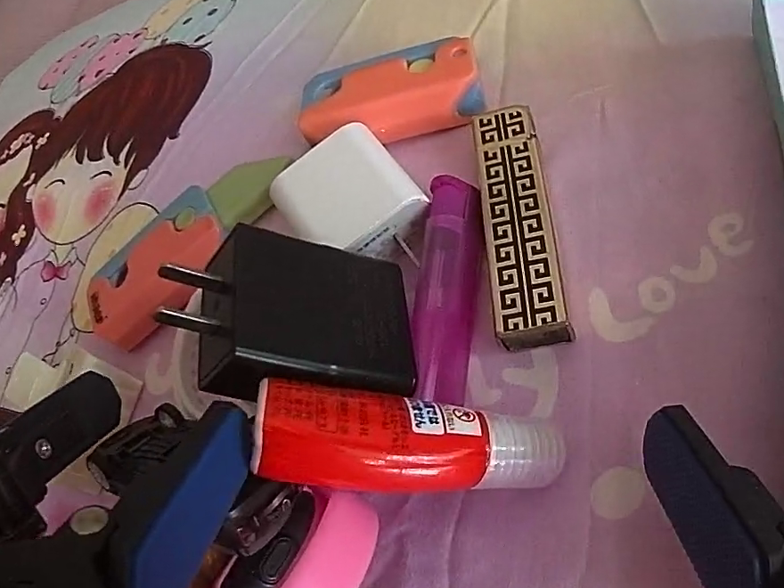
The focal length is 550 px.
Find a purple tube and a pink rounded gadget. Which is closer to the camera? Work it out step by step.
Purple tube: pixel (447, 287), depth: about 15.5 cm
Pink rounded gadget: pixel (291, 581), depth: about 9.6 cm
Compare the depths: 9.6 < 15.5
Closer: pink rounded gadget
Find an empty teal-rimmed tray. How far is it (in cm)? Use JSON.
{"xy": [781, 91], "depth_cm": 12.8}
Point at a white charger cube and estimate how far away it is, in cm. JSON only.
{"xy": [345, 198], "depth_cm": 17.0}
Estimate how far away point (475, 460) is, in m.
0.117
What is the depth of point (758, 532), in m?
0.065
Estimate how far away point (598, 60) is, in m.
0.195
